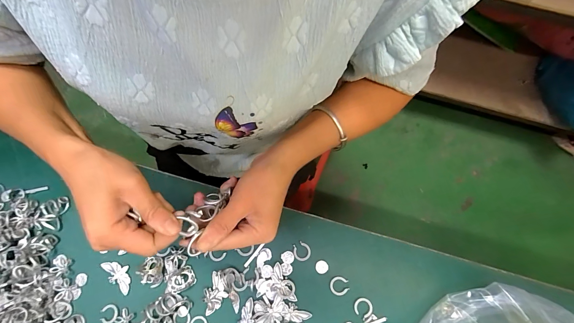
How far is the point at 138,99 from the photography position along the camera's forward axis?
226 mm

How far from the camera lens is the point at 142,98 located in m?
0.224

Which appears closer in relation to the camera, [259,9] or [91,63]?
[259,9]

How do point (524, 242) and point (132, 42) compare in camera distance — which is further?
point (524, 242)

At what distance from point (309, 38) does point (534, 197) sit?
1.236 metres

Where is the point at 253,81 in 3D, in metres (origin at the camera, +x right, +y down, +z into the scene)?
(-0.026, -0.061, 0.212)

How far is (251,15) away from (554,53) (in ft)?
3.803

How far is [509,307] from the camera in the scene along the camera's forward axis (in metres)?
0.301

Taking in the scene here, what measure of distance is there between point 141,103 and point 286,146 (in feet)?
0.430

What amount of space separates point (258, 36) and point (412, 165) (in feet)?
3.381

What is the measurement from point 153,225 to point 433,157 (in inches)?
43.41

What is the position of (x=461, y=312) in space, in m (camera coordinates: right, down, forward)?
(0.200, 0.173, 0.320)

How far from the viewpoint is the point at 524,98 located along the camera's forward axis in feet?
2.912

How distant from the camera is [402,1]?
7.81 inches

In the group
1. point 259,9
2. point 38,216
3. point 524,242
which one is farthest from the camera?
point 524,242

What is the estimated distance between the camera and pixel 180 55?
0.202m

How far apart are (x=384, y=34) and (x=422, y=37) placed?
2.9 cm

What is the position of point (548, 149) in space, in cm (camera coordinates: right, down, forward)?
(99.9, -4.6, 106.7)

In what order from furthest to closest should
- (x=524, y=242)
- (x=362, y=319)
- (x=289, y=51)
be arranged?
(x=524, y=242) → (x=362, y=319) → (x=289, y=51)

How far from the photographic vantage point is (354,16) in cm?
20.1

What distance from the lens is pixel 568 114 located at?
808mm

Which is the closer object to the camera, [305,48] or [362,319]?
[305,48]

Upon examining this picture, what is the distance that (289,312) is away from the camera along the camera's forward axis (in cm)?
33.2
